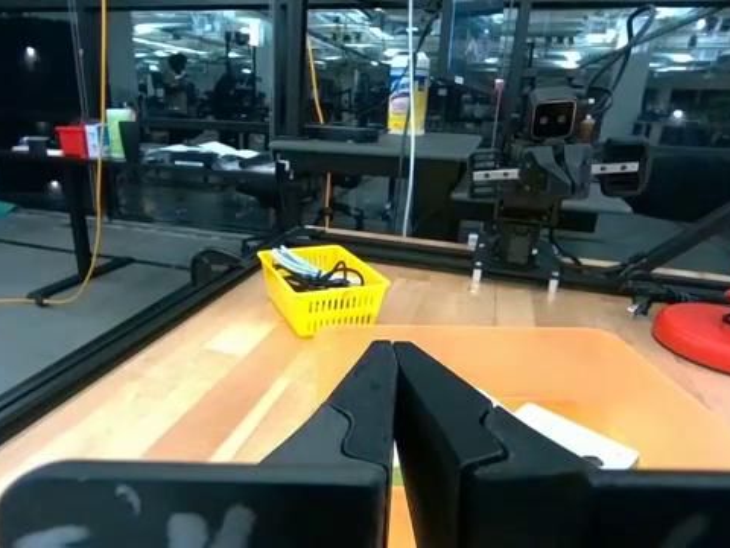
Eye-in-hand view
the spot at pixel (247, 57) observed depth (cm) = 341.5
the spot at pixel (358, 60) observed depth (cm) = 314.1
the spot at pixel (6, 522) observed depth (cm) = 3.5
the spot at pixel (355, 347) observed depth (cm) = 42.6
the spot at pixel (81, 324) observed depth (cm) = 226.7
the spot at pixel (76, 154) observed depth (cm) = 223.0
